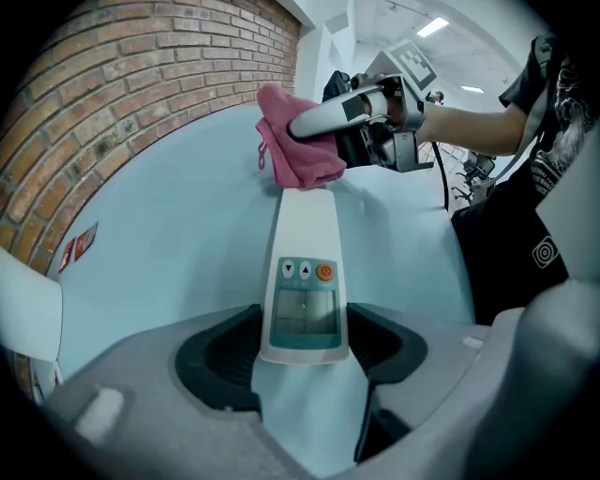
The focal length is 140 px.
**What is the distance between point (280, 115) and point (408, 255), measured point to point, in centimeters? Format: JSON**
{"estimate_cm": 20.4}

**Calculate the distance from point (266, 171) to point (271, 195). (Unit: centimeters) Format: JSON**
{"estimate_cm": 5.5}

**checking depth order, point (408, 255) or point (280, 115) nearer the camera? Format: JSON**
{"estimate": "point (280, 115)"}

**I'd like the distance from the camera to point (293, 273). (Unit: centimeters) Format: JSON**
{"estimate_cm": 9.6}

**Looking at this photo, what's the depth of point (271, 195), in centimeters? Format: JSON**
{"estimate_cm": 16.4}

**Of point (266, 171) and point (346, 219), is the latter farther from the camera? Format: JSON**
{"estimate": false}

